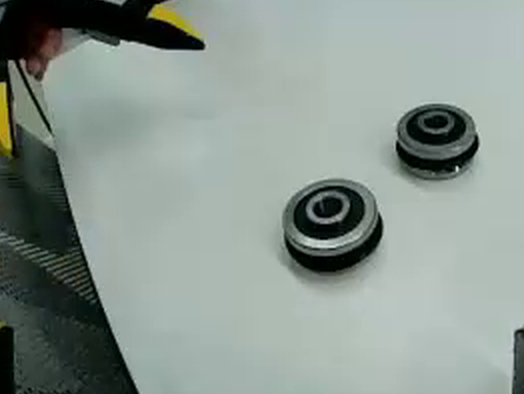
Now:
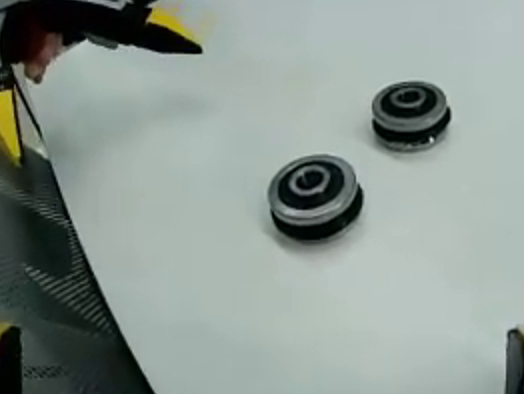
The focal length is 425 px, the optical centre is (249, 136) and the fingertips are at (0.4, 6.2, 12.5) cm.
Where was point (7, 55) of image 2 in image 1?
[4, 49]
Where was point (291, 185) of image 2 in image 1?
[307, 211]
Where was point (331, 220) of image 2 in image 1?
[349, 252]
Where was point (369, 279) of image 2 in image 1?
[384, 316]
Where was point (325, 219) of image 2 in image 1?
[342, 250]
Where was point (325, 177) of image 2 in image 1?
[344, 204]
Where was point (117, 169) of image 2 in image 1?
[121, 172]
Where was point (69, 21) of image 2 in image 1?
[69, 16]
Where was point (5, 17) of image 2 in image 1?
[4, 11]
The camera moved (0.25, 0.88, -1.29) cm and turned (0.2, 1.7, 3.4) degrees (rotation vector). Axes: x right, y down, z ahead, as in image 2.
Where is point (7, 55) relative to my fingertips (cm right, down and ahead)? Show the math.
Match in image 1: (4, 49)
Lens distortion: too large to triangulate
Depth by eye ≈ 26.8 cm
Right of the camera ≈ -17.6 cm
Down from the camera ≈ -5.9 cm
Offset = (right, down, depth) − fingertips = (-17.6, -5.9, 26.8) − (0.4, 6.2, 12.5) = (-18.0, -12.1, 14.3) cm
Between the fingers? no
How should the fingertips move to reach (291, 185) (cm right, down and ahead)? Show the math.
Match in image 1: (307, 211)
Lens distortion: too large to triangulate
Depth by eye ≈ 19.4 cm
Right of the camera = (x − centre x) × depth ÷ focal length = (291 − 249) × 19.4 ÷ 425 = 1.9 cm
Down from the camera = (y − centre y) × depth ÷ focal length = (185 − 136) × 19.4 ÷ 425 = 2.2 cm
Offset = (right, down, depth) − fingertips = (1.9, 2.2, 19.4) − (0.4, 6.2, 12.5) = (1.5, -4.0, 6.9) cm
Between the fingers? no
